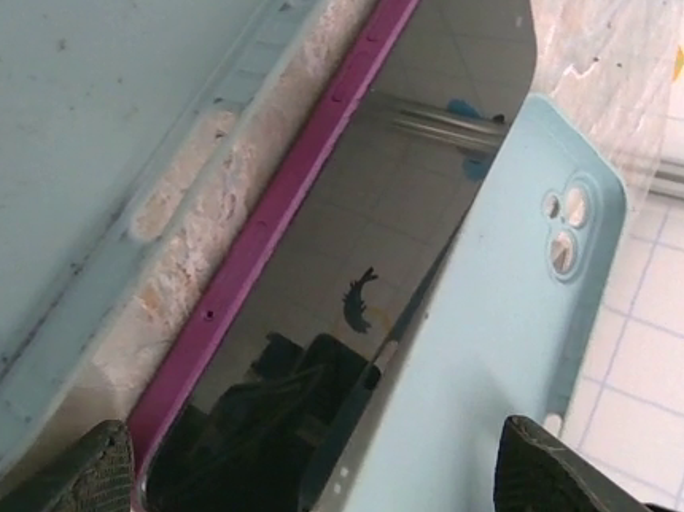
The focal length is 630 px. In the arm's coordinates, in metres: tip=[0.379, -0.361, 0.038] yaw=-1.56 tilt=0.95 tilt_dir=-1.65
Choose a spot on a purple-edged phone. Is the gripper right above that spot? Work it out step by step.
Purple-edged phone: at (357, 250)
Going straight down, the gripper lands at: (212, 393)
Error right in the image ≈ 0.043 m
Error up in the image ≈ 0.007 m
Image right, in the arm's axes = (cos(yaw), sin(yaw)) = (cos(-1.56), sin(-1.56)) = (0.011, -1.000)
Image up, in the arm's axes = (-sin(yaw), cos(yaw)) = (1.000, 0.011)
Move = error right · image right + error up · image up = 0.043 · (0.011, -1.000) + 0.007 · (1.000, 0.011) = (0.007, -0.043) m
Target = tip + move = (0.379, -0.361) + (0.007, -0.043) = (0.386, -0.404) m
Length of the move = √(0.007² + (-0.043)²) = 0.044 m
Lined up (within 0.02 m)? 0.044 ≥ 0.02, so no
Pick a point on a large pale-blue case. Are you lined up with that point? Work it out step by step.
Large pale-blue case: at (38, 172)
Going straight down, the gripper lands at: (212, 393)
Error right in the image ≈ -0.017 m
Error up in the image ≈ 0.046 m
Image right, in the arm's axes = (cos(yaw), sin(yaw)) = (cos(-1.56), sin(-1.56)) = (0.011, -1.000)
Image up, in the arm's axes = (-sin(yaw), cos(yaw)) = (1.000, 0.011)
Move = error right · image right + error up · image up = -0.017 · (0.011, -1.000) + 0.046 · (1.000, 0.011) = (0.046, 0.018) m
Target = tip + move = (0.379, -0.361) + (0.046, 0.018) = (0.425, -0.343) m
Length of the move = √(0.046² + 0.018²) = 0.049 m
Lined up (within 0.02 m)? 0.049 ≥ 0.02, so no
